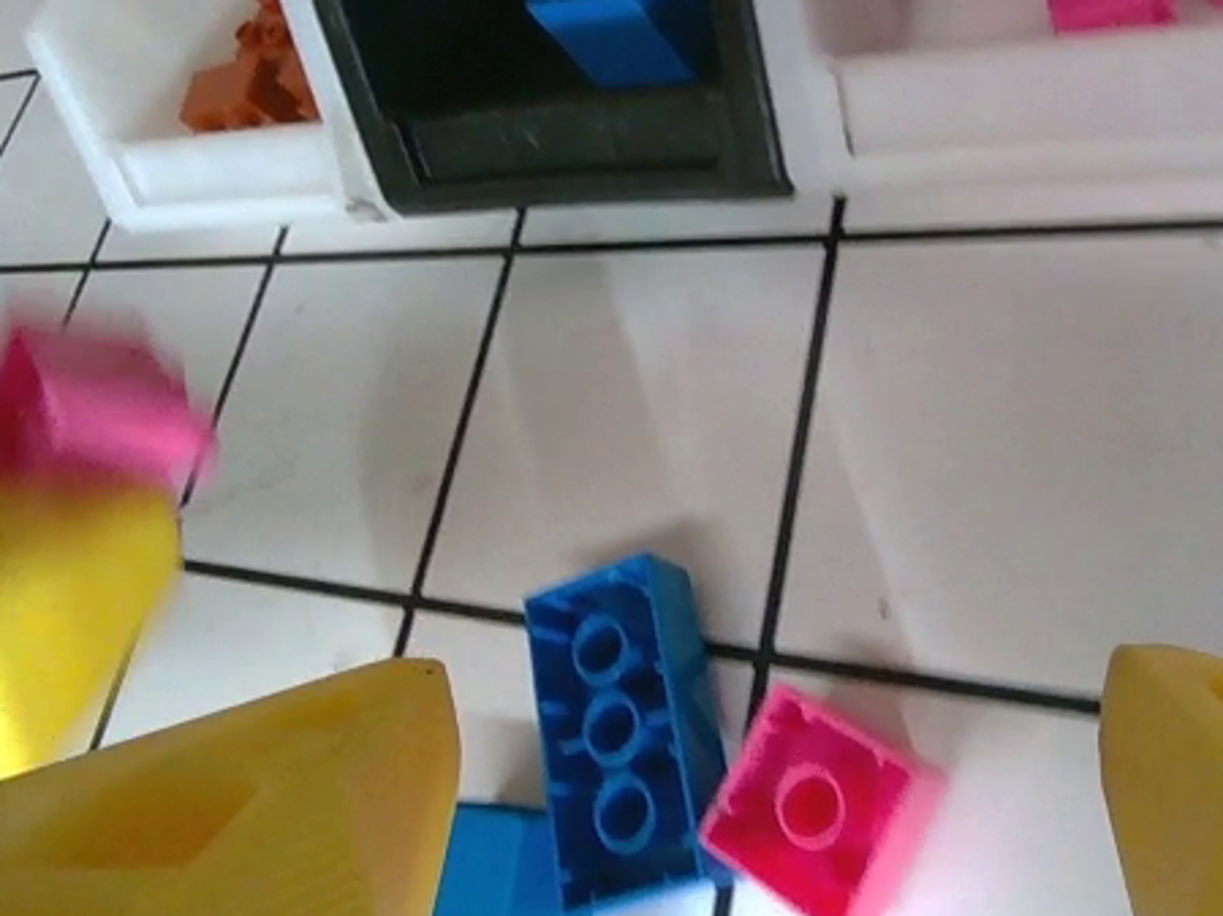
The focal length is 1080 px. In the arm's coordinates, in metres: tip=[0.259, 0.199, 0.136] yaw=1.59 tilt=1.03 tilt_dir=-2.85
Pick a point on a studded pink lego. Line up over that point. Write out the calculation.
Studded pink lego: at (824, 808)
Where the gripper would land: (1061, 809)
Gap right in the image ~ -0.038 m
Gap up in the image ~ 0.001 m
Image right, in the arm's axes = (cos(yaw), sin(yaw)) = (cos(1.59), sin(1.59)) = (-0.019, 1.000)
Image up, in the arm's axes = (-sin(yaw), cos(yaw)) = (-1.000, -0.019)
Move = gap right * image right + gap up * image up = -0.038 * (-0.019, 1.000) + 0.001 * (-1.000, -0.019) = (0.000, -0.038) m
Target = tip + move = (0.259, 0.199) + (0.000, -0.038) = (0.259, 0.161) m
Length of the move = sqrt(0.000**2 + (-0.038)**2) = 0.038 m
Lined up before the move (within 0.02 m)? 0.038 >= 0.02, so no
